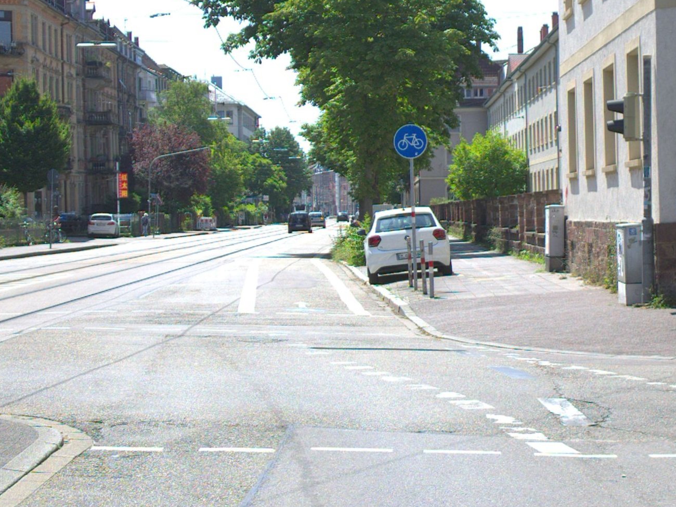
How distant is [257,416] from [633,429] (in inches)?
105

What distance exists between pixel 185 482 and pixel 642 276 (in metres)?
14.6

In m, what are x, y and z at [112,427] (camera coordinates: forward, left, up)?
(12.17, 1.54, -1.18)

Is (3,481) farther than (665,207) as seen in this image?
No

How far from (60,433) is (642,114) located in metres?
13.2

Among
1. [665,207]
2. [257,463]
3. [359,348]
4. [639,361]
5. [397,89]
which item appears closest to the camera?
[257,463]

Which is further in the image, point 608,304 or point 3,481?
point 608,304

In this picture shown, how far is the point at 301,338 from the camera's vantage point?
2124cm

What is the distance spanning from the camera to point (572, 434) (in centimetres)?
1235

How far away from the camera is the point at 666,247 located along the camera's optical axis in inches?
917

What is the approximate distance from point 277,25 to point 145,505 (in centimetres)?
5721

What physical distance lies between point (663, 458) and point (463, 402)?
2718 mm

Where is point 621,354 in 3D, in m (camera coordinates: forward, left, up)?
(19.22, -3.07, -1.09)

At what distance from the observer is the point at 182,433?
11898mm

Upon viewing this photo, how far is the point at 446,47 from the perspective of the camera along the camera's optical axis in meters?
52.4

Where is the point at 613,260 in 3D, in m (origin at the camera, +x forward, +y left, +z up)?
(29.27, -4.53, -0.11)

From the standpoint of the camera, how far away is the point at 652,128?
84.6 feet

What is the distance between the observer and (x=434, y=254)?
116ft

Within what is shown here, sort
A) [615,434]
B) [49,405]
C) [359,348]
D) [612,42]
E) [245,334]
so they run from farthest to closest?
[612,42], [245,334], [359,348], [49,405], [615,434]

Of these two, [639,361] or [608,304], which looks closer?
[639,361]

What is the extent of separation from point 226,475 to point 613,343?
10660mm

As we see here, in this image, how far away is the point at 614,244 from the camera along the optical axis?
2950cm

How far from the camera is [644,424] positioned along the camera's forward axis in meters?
12.8
